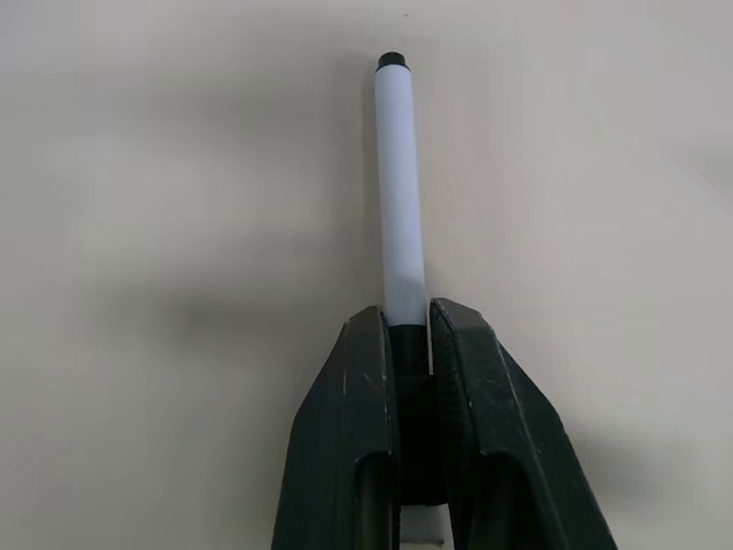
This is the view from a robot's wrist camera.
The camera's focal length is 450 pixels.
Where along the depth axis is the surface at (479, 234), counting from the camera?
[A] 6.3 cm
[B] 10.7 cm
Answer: [B] 10.7 cm
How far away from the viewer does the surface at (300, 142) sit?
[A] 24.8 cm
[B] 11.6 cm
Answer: [B] 11.6 cm
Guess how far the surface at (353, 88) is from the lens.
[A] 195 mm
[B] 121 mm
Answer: [B] 121 mm
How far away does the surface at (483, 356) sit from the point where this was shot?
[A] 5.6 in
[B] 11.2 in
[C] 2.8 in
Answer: [C] 2.8 in
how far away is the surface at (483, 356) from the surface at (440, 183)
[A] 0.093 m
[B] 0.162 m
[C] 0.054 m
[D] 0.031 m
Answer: [C] 0.054 m
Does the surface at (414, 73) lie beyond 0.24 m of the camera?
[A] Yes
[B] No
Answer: [B] No
